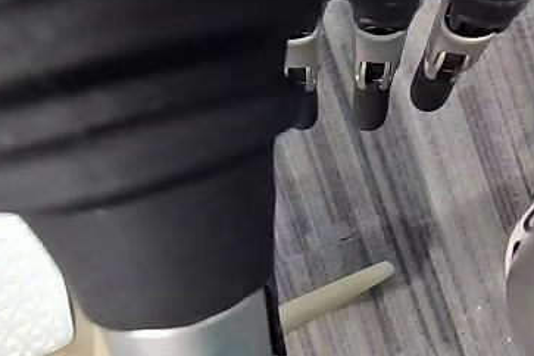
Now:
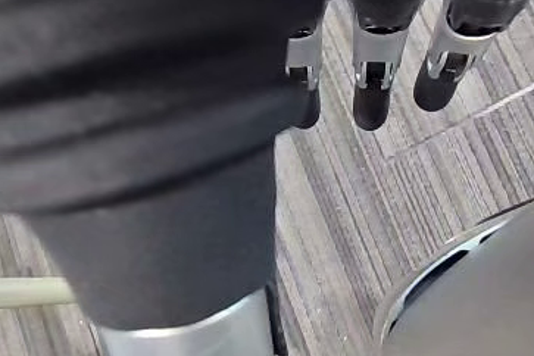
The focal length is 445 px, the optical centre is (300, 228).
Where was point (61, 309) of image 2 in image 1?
hidden
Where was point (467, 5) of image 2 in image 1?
on the gripper
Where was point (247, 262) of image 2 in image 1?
on the gripper
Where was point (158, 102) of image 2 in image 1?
on the gripper
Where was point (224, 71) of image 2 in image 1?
on the gripper
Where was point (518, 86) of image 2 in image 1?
out of view
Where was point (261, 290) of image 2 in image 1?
on the gripper
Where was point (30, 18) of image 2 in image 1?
on the gripper
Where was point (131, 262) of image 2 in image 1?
on the gripper
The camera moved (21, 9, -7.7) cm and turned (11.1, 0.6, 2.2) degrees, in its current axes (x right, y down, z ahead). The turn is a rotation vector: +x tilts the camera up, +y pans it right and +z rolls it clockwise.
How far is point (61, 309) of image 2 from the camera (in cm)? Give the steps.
Match in image 1: hidden, so can't triangulate
Estimated depth ≈ 84.9 cm
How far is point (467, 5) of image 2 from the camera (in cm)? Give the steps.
Match in image 1: it moves with the camera, so can't triangulate
Estimated depth ≈ 11.3 cm
